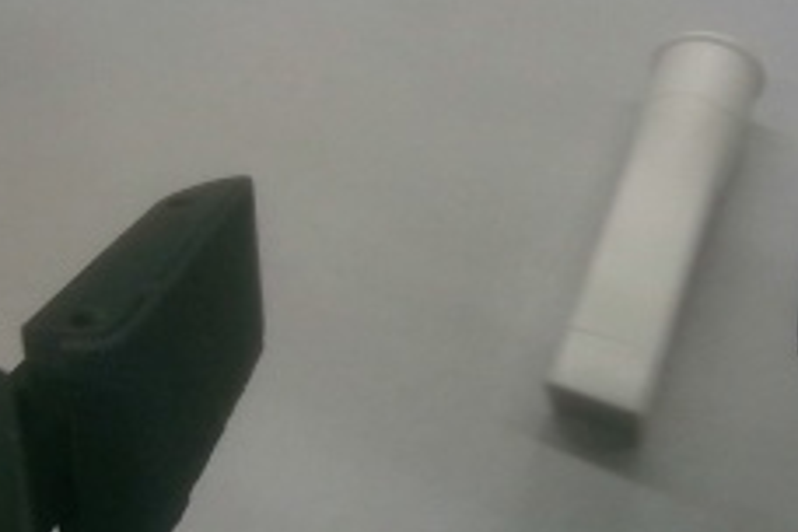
1. Edge to edge, how wide is the tube in mm? Digits only.
19
